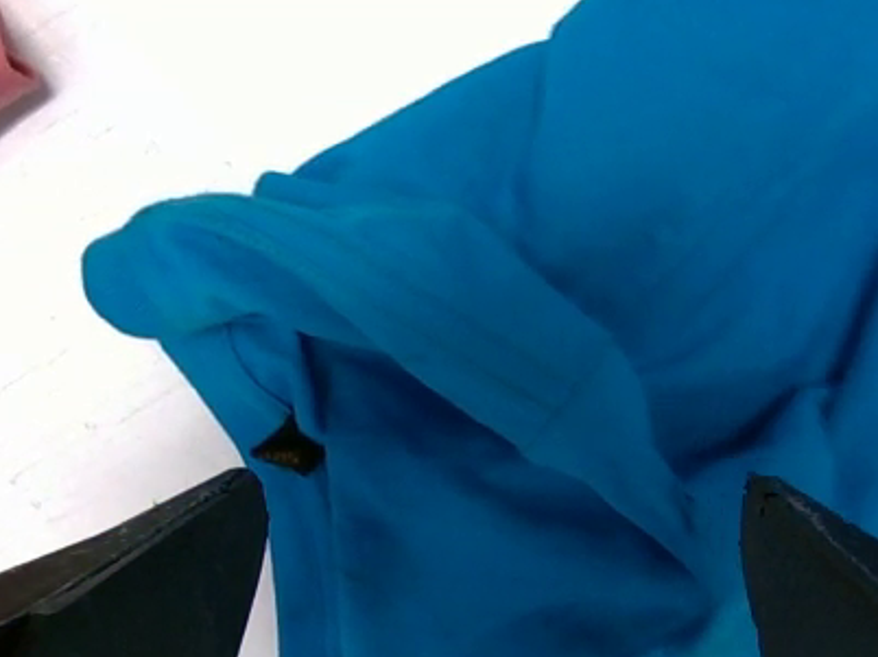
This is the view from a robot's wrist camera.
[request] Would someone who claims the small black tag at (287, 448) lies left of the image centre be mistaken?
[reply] no
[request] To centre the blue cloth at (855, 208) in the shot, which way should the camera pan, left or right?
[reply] right
